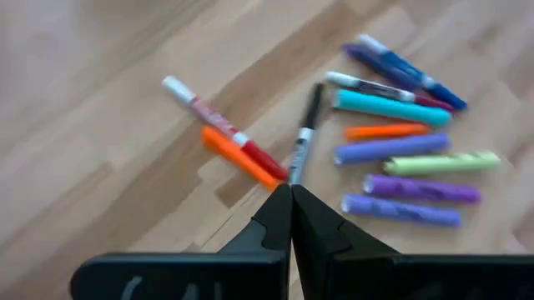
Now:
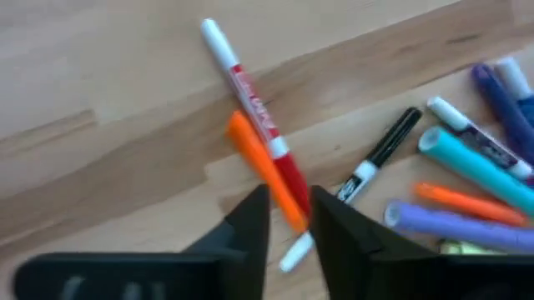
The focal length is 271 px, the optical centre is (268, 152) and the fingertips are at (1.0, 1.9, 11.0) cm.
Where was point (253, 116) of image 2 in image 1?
[216, 125]
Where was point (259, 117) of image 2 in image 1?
[220, 123]
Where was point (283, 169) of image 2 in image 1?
[250, 152]
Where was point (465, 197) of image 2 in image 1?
[382, 127]
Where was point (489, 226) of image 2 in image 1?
[406, 139]
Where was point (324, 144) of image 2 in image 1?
[270, 128]
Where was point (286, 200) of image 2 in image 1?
[261, 173]
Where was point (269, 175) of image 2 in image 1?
[243, 161]
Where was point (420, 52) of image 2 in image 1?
[309, 48]
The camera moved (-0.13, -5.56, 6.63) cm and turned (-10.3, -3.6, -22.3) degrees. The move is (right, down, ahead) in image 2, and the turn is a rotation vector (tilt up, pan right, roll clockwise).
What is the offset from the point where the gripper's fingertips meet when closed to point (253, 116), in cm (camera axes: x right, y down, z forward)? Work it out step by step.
In image 1: (216, 125)
Lens distortion: small
Without the rotation = (216, 125) rotated by (10.3, 3.6, 22.3) degrees = (255, 61)
Parallax in y = 61 − 116 = -55 px
Pixels from centre = 61 − 152 = -91 px
Depth = (focal length × move down − pixels from centre × move ahead) ÷ parallax = (271 × (-5.56) − (-91) × 6.63) ÷ (-55) = (-1506.76 − (-603.33)) ÷ (-55) = -903.43 ÷ (-55) = 16.4 cm
Right of the camera = (x − centre x) × depth ÷ focal length = (253 − 268) × 16.4 ÷ 271 = -0.9 cm
Down from the camera = (y − centre y) × depth ÷ focal length = (116 − 152) × 16.4 ÷ 271 = -2.2 cm
From the fingertips = (right, down, depth) − fingertips = (-0.9, -2.2, 16.4) − (1.0, 1.9, 11.0) = (-1.9, -4.1, 5.4) cm
Would the fingertips close on that exact spot? no
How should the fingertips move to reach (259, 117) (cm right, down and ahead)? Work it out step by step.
In image 1: (220, 123)
Lens distortion: small
Without the rotation = (220, 123) rotated by (10.3, 3.6, 22.3) degrees = (260, 60)
Parallax in y = 60 − 117 = -57 px
Pixels from centre = 60 − 152 = -92 px
Depth = (focal length × move down − pixels from centre × move ahead) ÷ parallax = (271 × (-5.56) − (-92) × 6.63) ÷ (-57) = (-1506.76 − (-609.96)) ÷ (-57) = -896.8 ÷ (-57) = 15.7 cm
Right of the camera = (x − centre x) × depth ÷ focal length = (259 − 268) × 15.7 ÷ 271 = -0.5 cm
Down from the camera = (y − centre y) × depth ÷ focal length = (117 − 152) × 15.7 ÷ 271 = -2.0 cm
From the fingertips = (right, down, depth) − fingertips = (-0.5, -2.0, 15.7) − (1.0, 1.9, 11.0) = (-1.5, -3.9, 4.7) cm
Would the fingertips close on that exact spot? no
